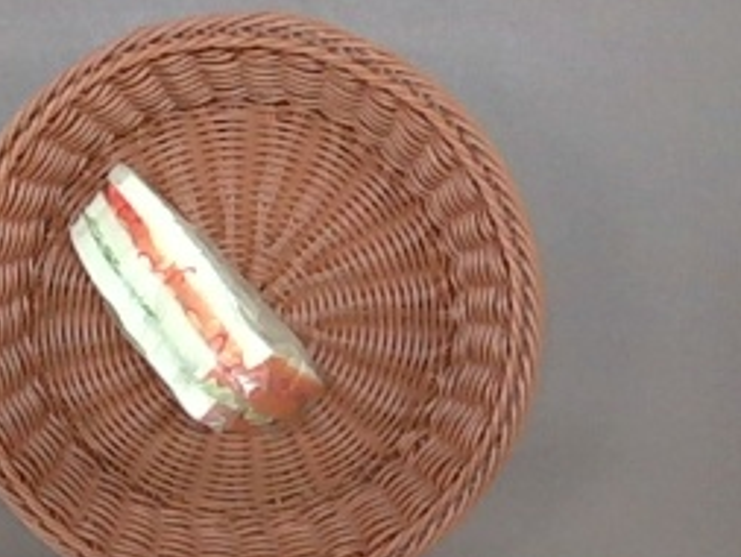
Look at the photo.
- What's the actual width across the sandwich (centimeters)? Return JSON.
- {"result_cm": 5.2}
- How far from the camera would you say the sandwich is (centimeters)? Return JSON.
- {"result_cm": 50.4}
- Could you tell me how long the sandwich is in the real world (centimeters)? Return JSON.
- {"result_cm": 14.7}
